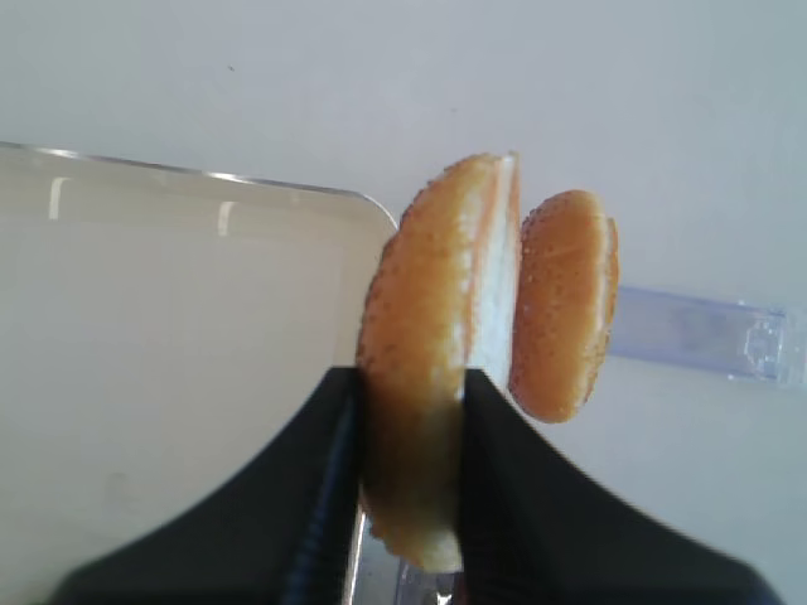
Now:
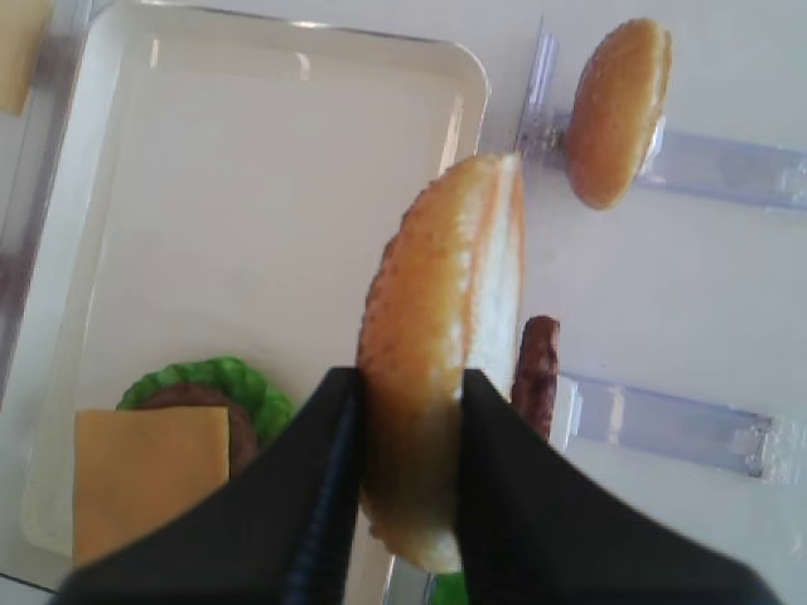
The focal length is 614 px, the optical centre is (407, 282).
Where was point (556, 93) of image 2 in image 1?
hidden
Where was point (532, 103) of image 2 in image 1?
hidden
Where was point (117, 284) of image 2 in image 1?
out of view
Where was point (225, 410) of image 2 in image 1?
out of view
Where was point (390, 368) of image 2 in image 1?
moved
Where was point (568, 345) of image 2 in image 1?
hidden
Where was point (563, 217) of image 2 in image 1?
hidden
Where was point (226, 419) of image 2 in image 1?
out of view
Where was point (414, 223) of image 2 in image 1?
moved
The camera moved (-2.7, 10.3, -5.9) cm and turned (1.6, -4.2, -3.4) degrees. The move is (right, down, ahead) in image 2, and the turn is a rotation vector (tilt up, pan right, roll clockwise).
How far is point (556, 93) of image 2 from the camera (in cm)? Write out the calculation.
Match in image 1: hidden, so can't triangulate
Estimated depth ~ 36.2 cm
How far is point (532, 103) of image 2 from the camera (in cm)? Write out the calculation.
Match in image 1: hidden, so can't triangulate
Estimated depth ~ 36.2 cm
